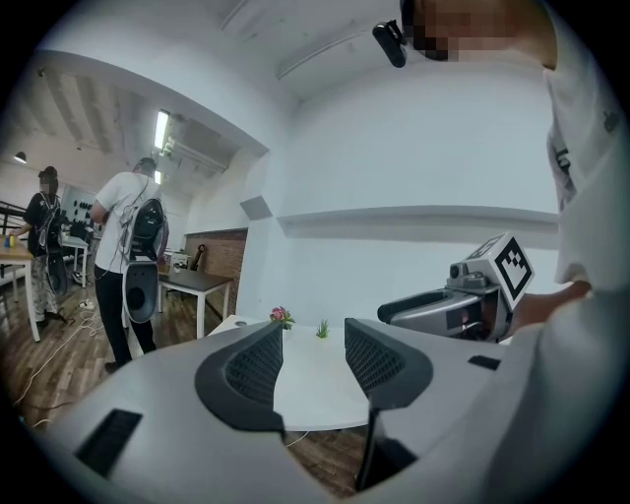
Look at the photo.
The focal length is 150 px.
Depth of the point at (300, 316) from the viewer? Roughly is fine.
about 45 inches
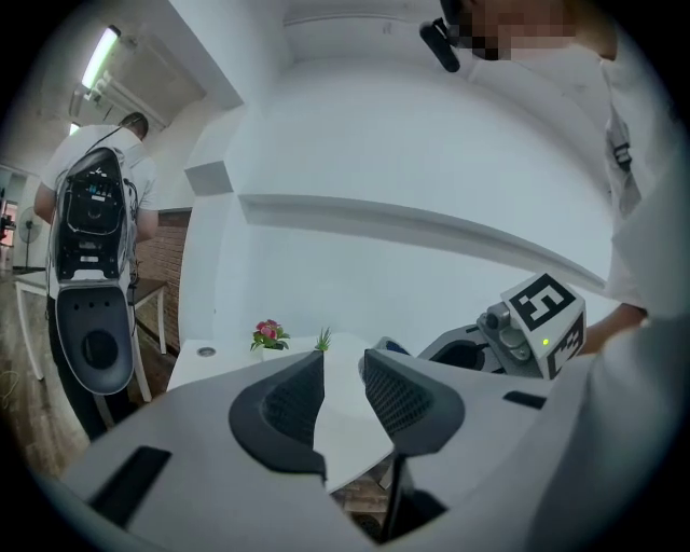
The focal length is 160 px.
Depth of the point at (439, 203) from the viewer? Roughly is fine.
about 30 inches
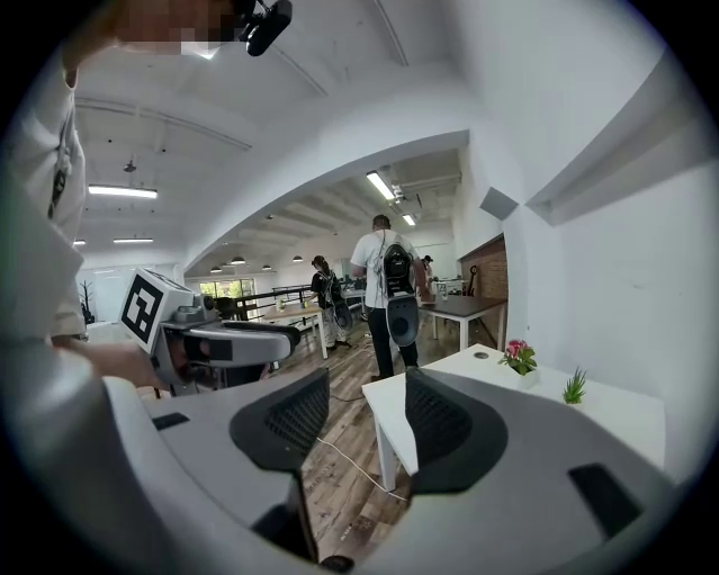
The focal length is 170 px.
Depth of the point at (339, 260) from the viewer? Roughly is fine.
about 224 inches
